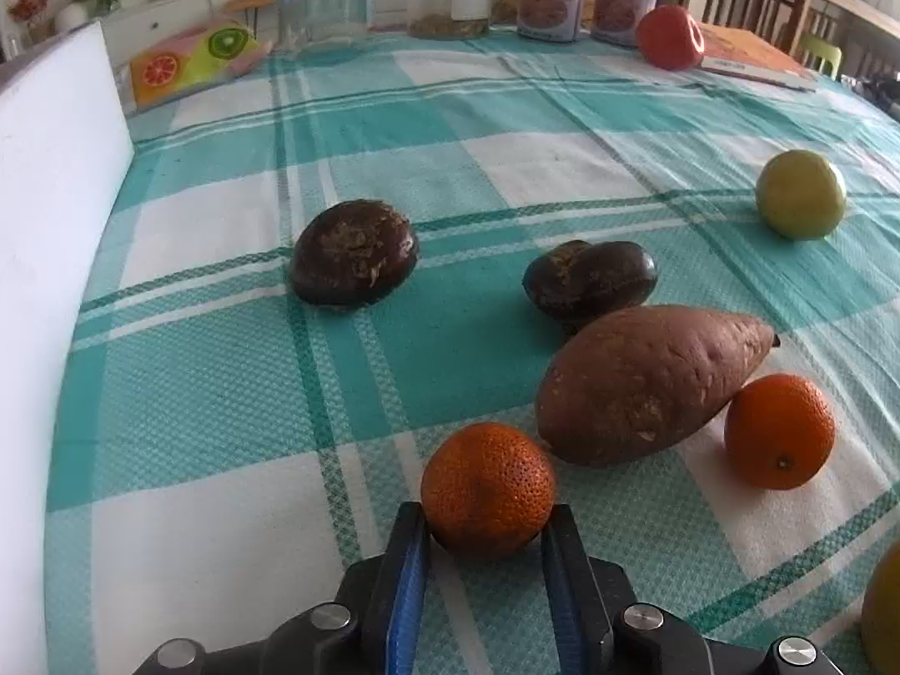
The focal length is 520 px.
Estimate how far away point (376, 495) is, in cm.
13.3
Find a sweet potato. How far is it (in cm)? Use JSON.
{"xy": [642, 390], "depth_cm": 11.9}
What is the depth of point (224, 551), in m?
0.12
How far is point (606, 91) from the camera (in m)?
0.34
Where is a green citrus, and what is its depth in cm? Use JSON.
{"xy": [801, 195], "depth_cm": 20.4}
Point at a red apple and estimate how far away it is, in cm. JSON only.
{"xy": [669, 37], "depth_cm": 36.6}
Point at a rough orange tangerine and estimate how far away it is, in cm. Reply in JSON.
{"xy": [488, 490], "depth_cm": 10.4}
